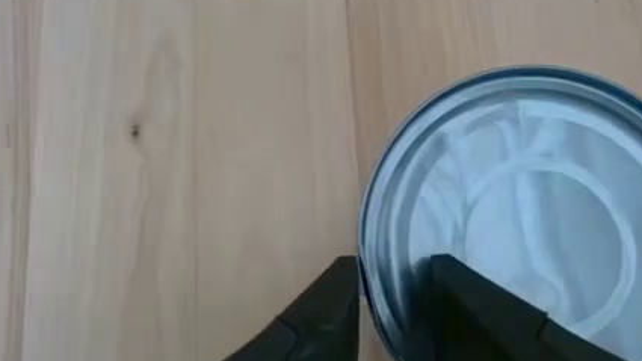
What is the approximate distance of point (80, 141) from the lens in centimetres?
12.8

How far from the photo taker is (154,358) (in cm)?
11.8

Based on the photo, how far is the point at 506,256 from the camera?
109 mm

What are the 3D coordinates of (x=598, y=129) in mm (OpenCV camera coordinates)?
(65, -12, 112)

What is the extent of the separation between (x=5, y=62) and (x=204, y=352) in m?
0.09

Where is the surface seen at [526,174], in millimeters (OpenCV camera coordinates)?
(48, -1, 112)

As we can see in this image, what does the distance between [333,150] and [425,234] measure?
34 millimetres

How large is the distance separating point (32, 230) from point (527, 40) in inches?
5.44

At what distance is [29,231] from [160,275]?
0.114 feet

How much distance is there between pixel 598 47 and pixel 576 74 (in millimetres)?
30

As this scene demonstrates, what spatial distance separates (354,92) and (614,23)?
76mm

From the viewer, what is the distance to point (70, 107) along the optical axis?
130 mm

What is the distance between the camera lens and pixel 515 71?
112mm

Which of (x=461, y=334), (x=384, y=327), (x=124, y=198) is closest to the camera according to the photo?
(x=461, y=334)

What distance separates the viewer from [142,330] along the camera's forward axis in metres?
0.12

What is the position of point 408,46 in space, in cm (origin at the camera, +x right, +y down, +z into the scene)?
(2.4, -3.6, 13.3)

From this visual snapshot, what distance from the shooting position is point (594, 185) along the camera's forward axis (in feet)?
0.36

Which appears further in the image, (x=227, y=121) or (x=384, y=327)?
(x=227, y=121)

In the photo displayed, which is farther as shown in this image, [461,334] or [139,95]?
[139,95]

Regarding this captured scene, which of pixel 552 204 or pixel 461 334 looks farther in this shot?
pixel 552 204

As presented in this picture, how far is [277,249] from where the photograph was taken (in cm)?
12.3

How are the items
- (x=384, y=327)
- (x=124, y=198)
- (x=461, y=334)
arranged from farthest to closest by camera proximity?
(x=124, y=198) > (x=384, y=327) > (x=461, y=334)

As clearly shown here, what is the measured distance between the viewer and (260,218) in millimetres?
124
